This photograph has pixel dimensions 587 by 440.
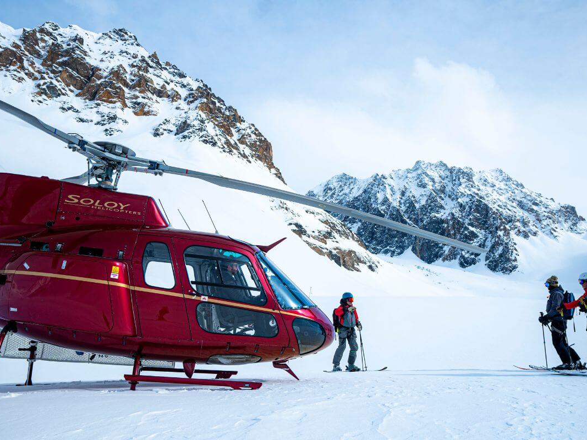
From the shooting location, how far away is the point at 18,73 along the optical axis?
69.9 m

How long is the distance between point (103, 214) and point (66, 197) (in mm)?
545

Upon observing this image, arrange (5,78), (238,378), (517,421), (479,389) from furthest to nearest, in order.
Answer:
(5,78), (238,378), (479,389), (517,421)

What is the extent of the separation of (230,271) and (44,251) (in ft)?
7.39

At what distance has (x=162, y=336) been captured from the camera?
4.90 m

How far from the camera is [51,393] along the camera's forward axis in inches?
167

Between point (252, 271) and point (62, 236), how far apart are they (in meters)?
2.45

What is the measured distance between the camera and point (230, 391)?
462 centimetres

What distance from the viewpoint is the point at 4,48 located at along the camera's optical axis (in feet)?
236

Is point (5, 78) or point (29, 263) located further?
point (5, 78)

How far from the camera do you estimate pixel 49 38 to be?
8015 cm

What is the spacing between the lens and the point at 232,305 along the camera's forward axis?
5014 mm

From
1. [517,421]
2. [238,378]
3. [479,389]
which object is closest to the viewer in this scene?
[517,421]

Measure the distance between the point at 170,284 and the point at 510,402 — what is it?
3956 mm

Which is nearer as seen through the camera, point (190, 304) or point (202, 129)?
point (190, 304)

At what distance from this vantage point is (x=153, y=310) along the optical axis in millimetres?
4873

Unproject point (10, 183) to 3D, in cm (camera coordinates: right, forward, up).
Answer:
(-385, 546, 49)

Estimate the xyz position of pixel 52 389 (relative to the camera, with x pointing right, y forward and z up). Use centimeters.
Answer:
(-285, 475, -200)

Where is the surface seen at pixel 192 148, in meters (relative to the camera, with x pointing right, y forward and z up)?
(-16.92, 66.98, 11.96)

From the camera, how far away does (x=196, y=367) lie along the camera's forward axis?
864cm

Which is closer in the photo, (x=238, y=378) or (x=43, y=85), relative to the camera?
(x=238, y=378)

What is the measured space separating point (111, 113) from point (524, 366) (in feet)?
246

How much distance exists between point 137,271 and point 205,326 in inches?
42.8
